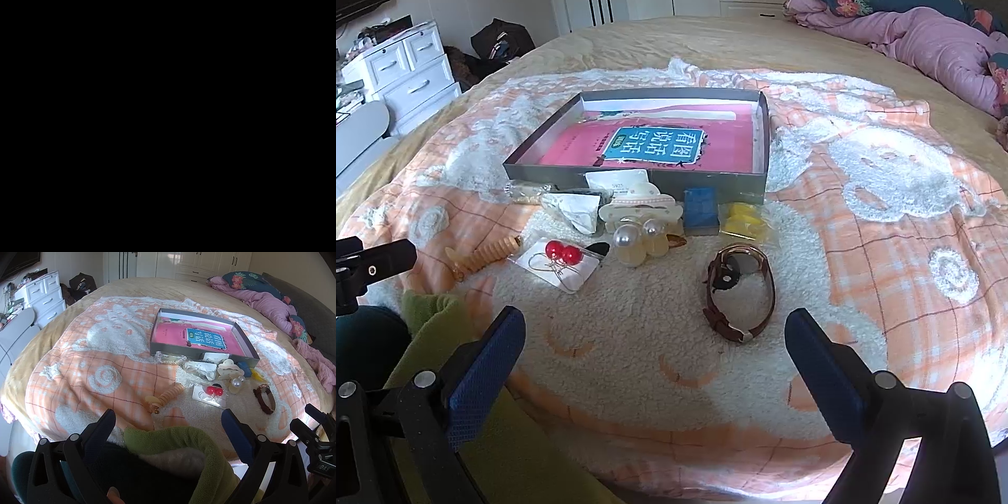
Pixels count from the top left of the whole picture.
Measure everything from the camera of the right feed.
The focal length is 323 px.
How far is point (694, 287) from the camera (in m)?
0.241
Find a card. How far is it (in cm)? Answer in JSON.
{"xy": [562, 254], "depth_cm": 25.9}
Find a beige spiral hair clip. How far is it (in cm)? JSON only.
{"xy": [484, 257], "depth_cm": 28.1}
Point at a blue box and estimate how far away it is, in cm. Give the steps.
Position in the image: (700, 209)
Opposite edges: (684, 212), (717, 210)
Apparent size = √((717 − 684)² + (212 − 210)²) = 33 px
True size ≈ 2.9 cm
Depth = focal length × true size ÷ apparent size = 323 × 2.9 ÷ 33 = 28.4 cm
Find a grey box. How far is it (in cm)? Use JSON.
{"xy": [714, 182], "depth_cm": 29.9}
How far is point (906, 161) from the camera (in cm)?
34.0
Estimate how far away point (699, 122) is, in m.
0.450
